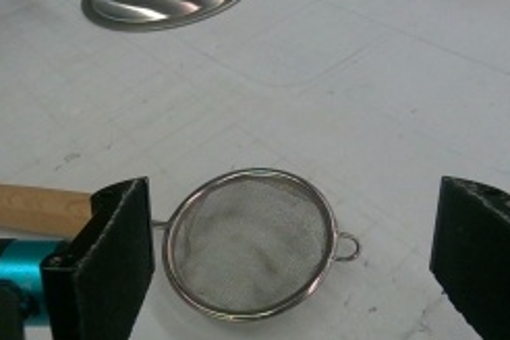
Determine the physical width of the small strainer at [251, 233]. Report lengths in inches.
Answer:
2.7 in.
